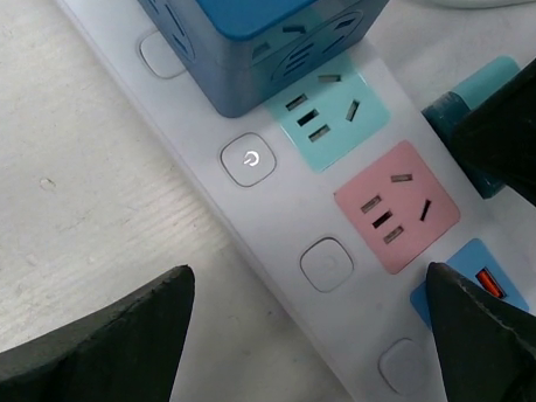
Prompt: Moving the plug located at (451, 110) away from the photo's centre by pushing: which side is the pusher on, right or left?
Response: left

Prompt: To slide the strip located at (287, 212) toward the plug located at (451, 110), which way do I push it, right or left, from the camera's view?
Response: right

